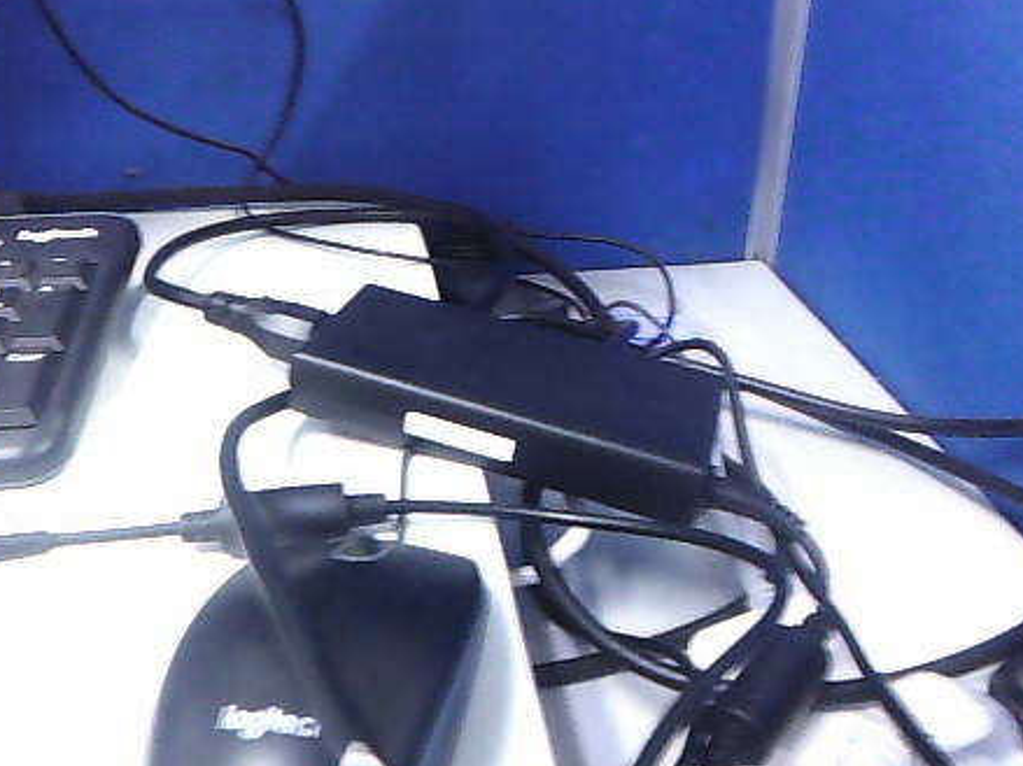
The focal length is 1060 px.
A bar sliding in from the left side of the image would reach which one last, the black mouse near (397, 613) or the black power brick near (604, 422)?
the black power brick
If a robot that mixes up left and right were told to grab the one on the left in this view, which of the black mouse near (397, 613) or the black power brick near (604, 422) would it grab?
the black power brick
